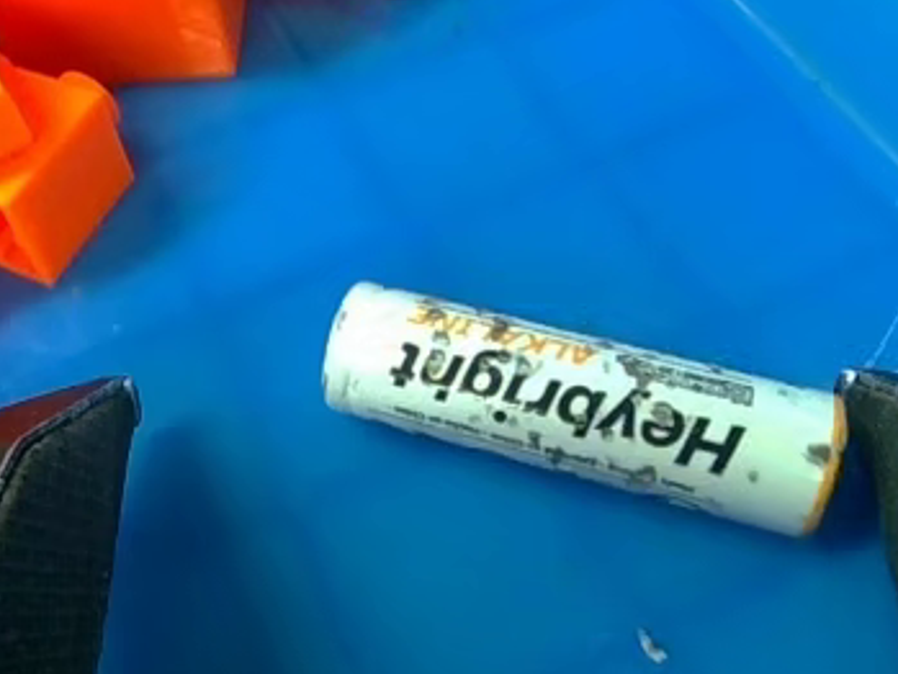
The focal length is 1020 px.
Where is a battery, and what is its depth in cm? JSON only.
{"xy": [732, 446], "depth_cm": 9.3}
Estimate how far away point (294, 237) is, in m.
0.12
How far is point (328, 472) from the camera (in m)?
0.11
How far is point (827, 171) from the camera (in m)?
0.12
